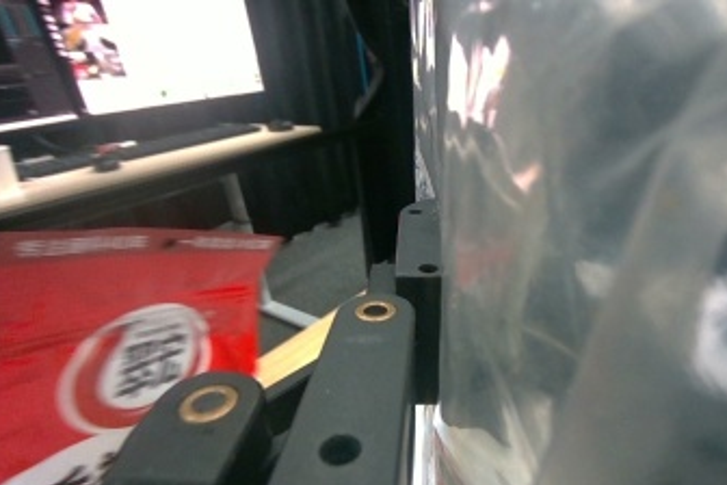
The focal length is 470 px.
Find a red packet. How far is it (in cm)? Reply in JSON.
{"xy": [117, 308], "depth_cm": 21.9}
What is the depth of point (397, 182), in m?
1.564
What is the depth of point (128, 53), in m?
1.383
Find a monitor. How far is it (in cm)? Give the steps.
Pixel: (159, 53)
Endpoints: (65, 57), (256, 57)
Span in the image = 256 - 65 = 191 px
Real span ≈ 60.5 cm
Depth = focal length * real span / span in the image = 470 * 60.5 / 191 = 148.9 cm
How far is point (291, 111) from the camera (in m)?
2.001
